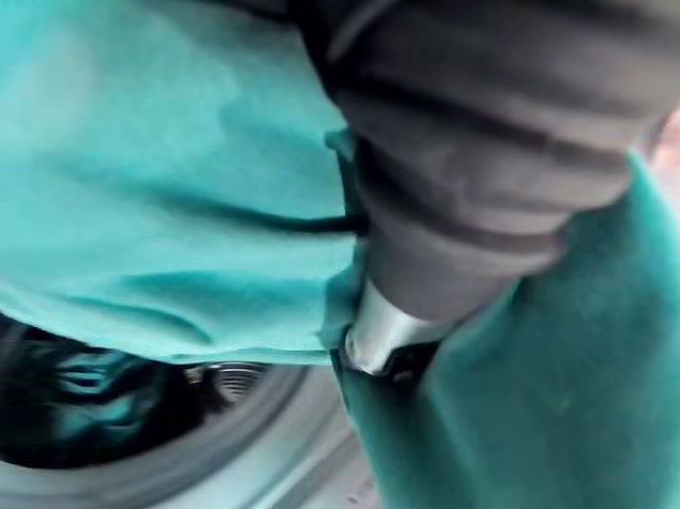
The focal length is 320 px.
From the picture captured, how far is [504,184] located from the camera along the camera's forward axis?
2.36 inches

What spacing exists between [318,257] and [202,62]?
0.059 m

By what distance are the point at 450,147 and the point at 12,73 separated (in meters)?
0.109

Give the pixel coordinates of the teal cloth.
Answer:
[159, 210]

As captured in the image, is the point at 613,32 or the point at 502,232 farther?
the point at 502,232

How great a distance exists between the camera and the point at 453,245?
0.214ft

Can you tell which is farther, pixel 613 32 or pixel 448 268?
pixel 448 268

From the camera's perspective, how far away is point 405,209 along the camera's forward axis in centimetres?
6.5

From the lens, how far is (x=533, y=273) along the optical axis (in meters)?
0.080

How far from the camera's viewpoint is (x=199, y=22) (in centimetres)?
8.7

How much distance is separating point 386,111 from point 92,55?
0.286 ft

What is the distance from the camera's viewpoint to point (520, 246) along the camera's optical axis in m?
0.069

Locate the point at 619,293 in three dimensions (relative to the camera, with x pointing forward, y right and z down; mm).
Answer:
(74, 66, 9)

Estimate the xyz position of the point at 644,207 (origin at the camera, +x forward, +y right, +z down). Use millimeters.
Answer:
(70, 68, -10)

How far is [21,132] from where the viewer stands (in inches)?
3.66

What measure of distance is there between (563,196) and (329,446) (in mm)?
261

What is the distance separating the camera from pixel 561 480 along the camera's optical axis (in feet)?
0.255
